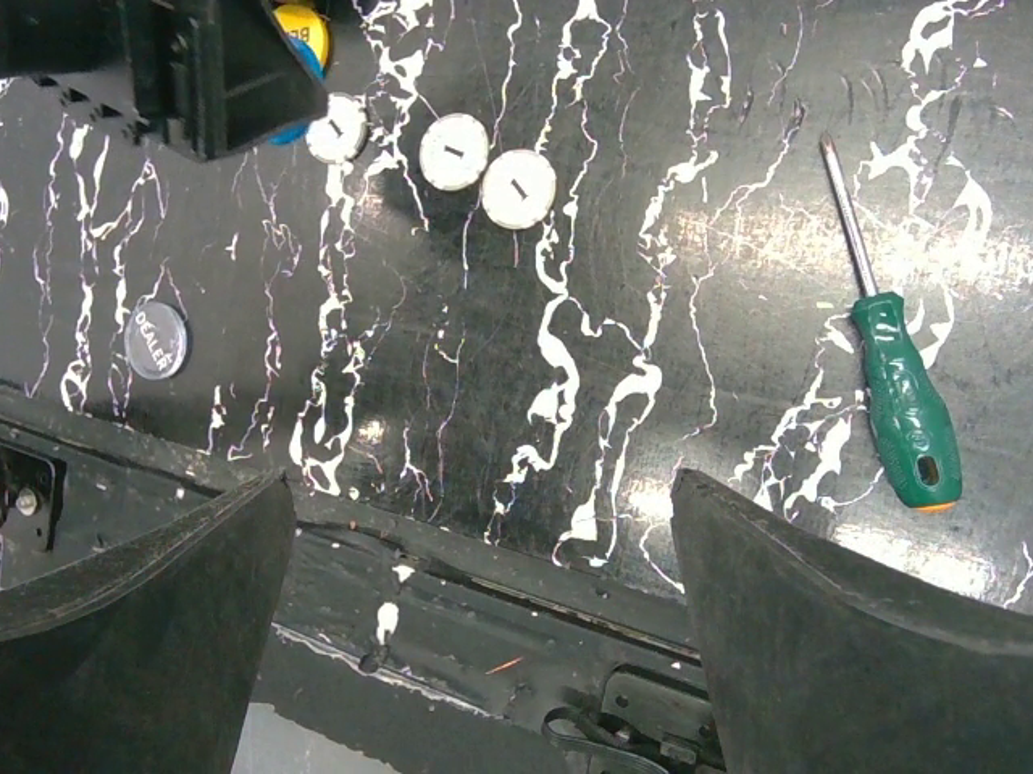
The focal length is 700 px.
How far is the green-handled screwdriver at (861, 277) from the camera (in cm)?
28.8
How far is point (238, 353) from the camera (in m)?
0.431
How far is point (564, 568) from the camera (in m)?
0.356
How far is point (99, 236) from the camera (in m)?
0.475
